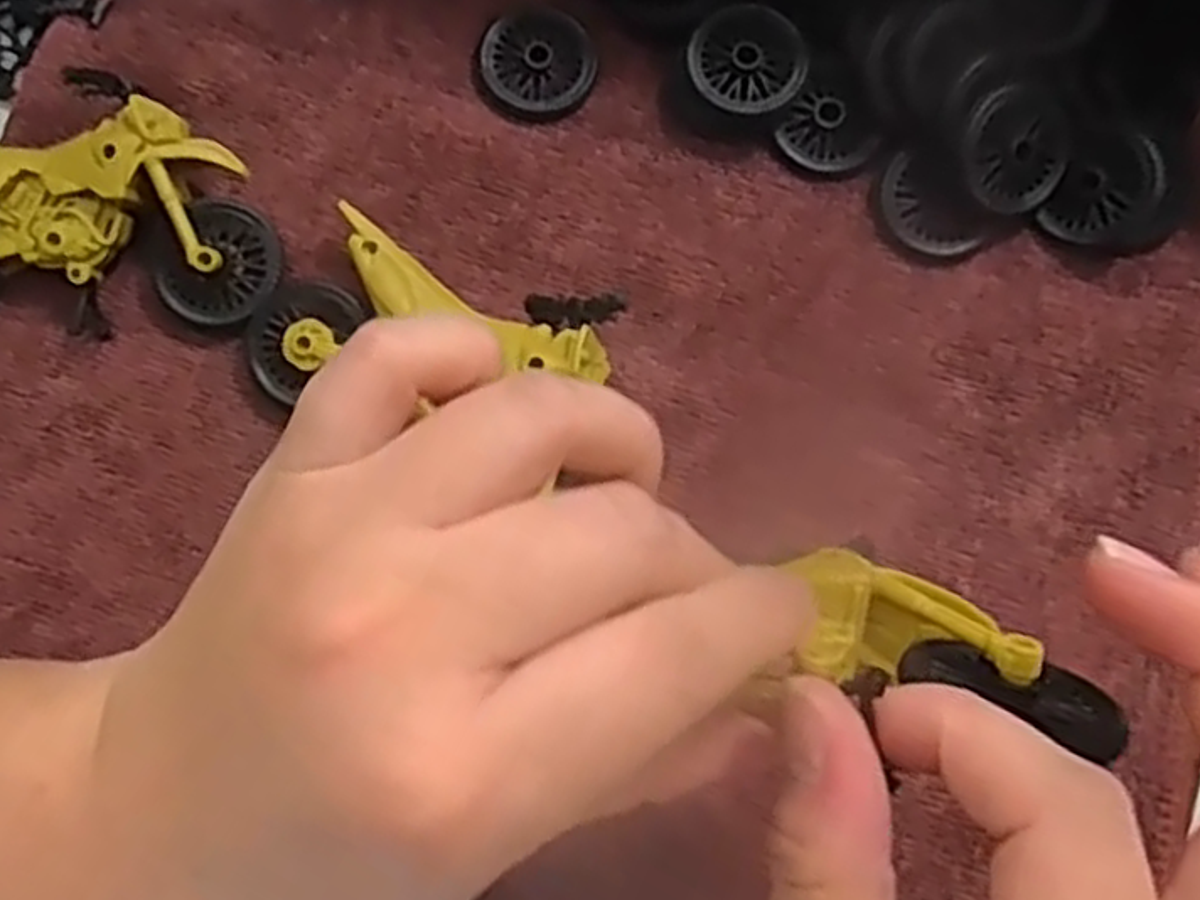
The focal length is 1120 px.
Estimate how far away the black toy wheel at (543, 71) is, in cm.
35.3
